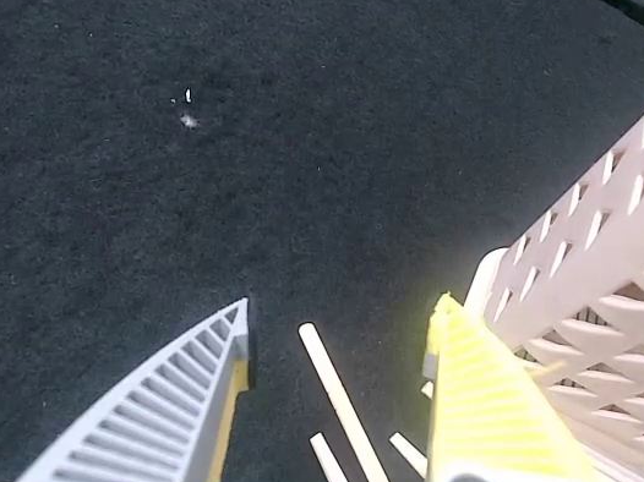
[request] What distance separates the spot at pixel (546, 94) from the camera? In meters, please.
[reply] The spot at pixel (546, 94) sits about 0.301 m away.
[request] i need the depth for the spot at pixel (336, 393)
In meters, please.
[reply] Depth: 0.188 m.
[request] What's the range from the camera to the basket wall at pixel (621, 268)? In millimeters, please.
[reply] Looks like 130 mm.
